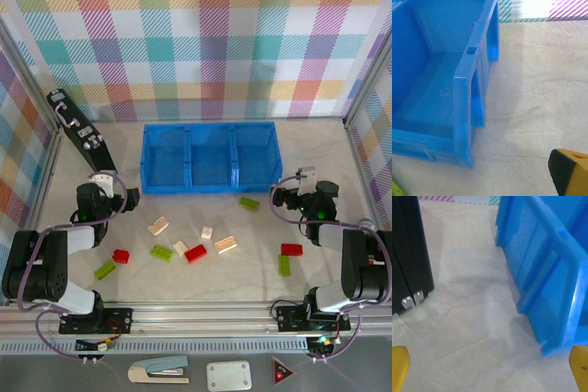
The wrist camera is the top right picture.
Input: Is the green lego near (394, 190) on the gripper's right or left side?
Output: left
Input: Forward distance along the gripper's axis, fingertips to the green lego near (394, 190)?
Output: roughly 0.040 metres
